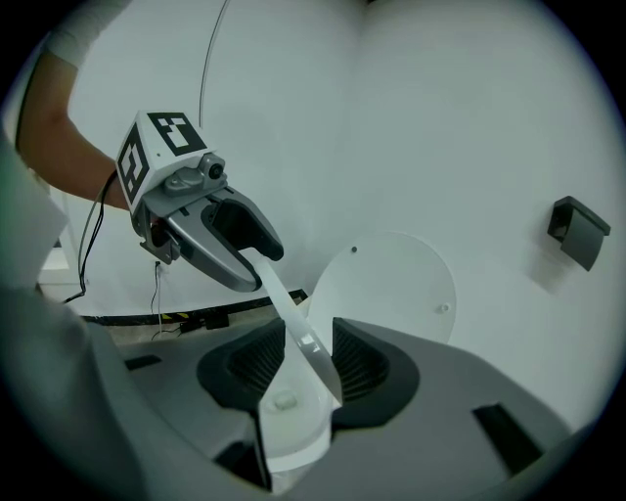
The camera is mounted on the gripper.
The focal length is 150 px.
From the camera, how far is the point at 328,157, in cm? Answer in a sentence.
In this image, the depth of the point at 328,157 is roughly 84.3 cm.
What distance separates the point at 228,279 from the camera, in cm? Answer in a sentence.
Seen from the camera, the point at 228,279 lies at a depth of 11.0 cm.
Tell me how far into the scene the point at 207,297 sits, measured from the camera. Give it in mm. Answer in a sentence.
The camera sees the point at 207,297 at a depth of 778 mm.
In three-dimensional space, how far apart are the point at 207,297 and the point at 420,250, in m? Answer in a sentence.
The distance separating the point at 207,297 and the point at 420,250 is roughly 1.053 m.
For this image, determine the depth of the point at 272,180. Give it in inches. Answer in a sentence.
The estimated depth of the point at 272,180 from the camera is 28.9 in.
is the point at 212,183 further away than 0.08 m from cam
Yes.
